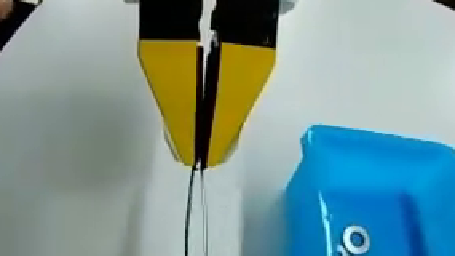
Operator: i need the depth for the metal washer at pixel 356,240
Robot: 18.4 cm
